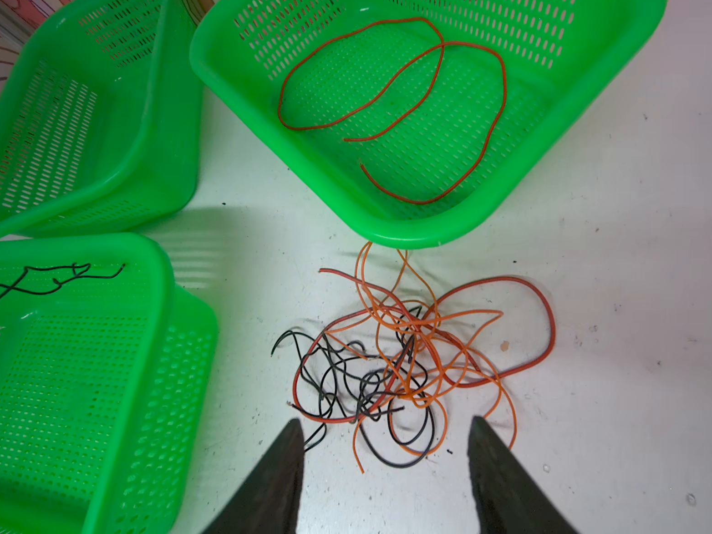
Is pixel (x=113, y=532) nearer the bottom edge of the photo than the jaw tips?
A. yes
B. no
A
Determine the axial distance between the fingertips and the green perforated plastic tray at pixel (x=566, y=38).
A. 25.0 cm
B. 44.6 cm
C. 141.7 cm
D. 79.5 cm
A
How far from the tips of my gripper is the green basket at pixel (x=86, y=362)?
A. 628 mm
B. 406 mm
B
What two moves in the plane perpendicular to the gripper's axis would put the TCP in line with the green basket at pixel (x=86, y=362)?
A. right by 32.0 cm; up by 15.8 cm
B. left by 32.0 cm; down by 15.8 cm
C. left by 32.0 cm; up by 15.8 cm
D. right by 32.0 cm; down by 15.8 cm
B
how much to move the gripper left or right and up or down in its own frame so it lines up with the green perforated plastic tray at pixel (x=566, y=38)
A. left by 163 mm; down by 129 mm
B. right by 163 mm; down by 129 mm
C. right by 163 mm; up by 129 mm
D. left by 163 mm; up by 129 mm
C
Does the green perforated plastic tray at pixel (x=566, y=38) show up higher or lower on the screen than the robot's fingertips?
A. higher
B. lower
A
